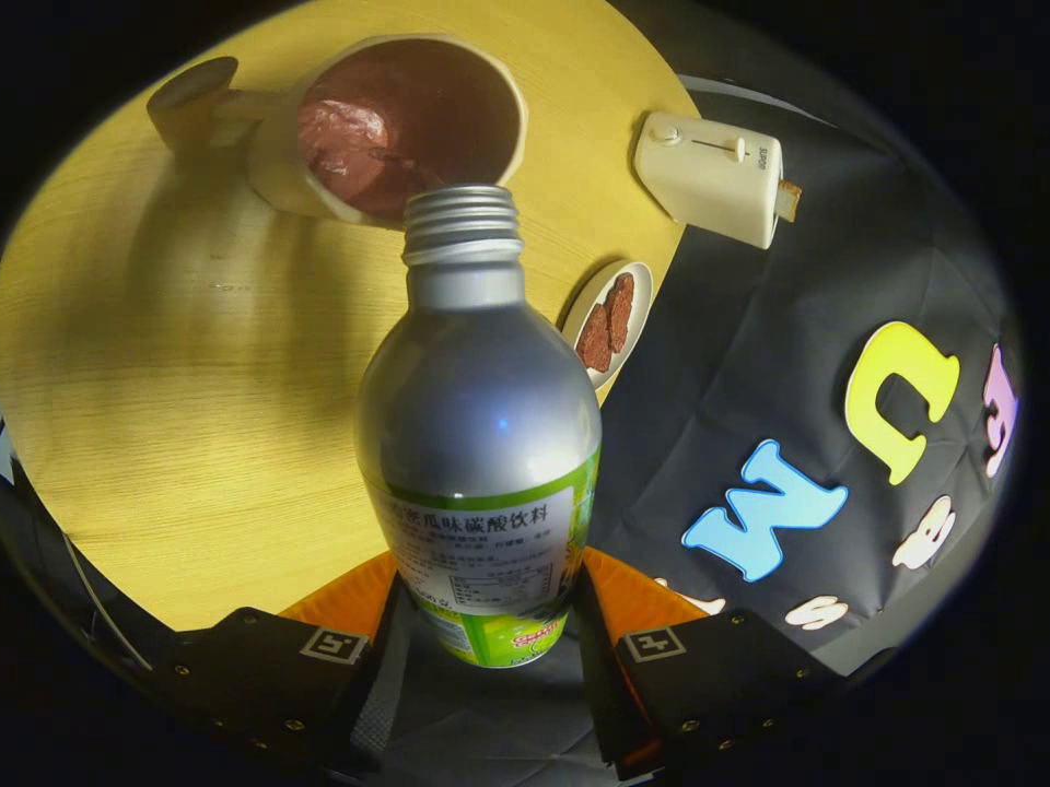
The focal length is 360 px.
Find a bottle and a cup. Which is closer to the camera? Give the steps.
Bottle: at (477, 397), depth ≈ 6.9 cm
Cup: at (341, 165), depth ≈ 14.0 cm
Compare the depths: 6.9 < 14.0
Answer: bottle
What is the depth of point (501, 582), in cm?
8.5
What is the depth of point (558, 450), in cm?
7.4
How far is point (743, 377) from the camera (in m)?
0.55
